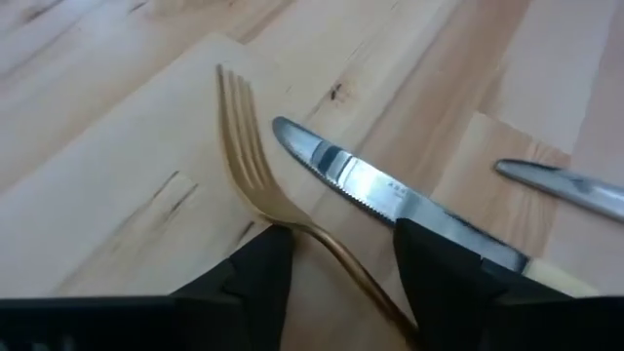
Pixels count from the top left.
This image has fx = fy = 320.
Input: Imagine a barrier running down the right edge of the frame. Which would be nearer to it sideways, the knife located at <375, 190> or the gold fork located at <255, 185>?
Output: The knife.
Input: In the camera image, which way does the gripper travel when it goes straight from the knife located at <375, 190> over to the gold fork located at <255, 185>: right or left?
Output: Left.
